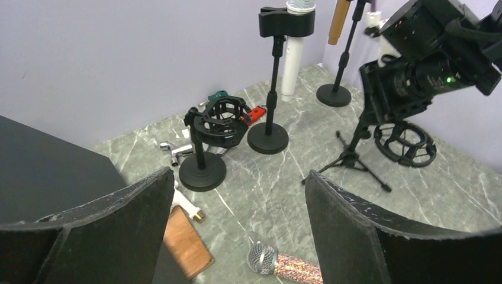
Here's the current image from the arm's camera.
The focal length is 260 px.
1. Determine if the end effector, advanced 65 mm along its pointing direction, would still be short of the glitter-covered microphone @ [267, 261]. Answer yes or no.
No.
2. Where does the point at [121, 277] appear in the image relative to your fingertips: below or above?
Below.
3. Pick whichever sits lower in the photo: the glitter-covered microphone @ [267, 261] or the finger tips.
The glitter-covered microphone @ [267, 261].
